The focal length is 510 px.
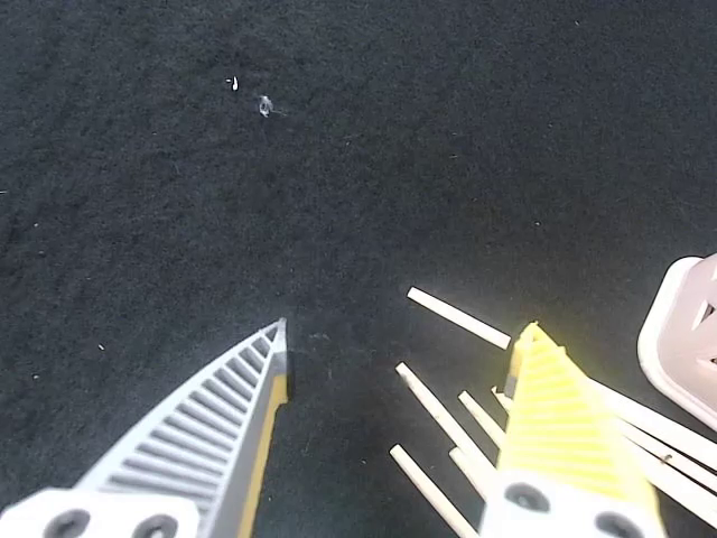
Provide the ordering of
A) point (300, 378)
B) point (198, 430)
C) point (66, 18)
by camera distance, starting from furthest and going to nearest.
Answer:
point (66, 18), point (300, 378), point (198, 430)

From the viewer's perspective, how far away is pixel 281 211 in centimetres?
21.2

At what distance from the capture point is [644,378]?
0.221 m

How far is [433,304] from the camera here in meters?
0.211

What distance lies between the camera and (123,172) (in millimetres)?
205

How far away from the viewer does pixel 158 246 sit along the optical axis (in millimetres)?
199

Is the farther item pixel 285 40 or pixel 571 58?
pixel 571 58

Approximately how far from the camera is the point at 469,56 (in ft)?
0.847

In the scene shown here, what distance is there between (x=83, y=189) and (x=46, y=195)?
1.3 cm

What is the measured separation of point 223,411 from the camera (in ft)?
0.312

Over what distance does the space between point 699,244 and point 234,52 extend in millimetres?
240

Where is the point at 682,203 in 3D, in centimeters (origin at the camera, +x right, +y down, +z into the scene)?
(16.9, -2.9, 25.6)

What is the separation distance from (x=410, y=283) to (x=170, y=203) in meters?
0.103

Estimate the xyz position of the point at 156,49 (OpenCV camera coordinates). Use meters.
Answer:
(-0.083, -0.093, 0.224)

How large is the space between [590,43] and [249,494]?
0.952 feet

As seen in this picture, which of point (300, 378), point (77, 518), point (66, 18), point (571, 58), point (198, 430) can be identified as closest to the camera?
point (77, 518)

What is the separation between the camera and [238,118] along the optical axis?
22.2cm

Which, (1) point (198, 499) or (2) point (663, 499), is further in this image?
(2) point (663, 499)

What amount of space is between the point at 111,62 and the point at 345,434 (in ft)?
0.597

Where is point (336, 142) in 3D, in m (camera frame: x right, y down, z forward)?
(-0.004, -0.053, 0.227)

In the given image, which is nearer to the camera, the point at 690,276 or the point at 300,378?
the point at 300,378

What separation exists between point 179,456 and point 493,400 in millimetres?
147

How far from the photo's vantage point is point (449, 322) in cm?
21.0
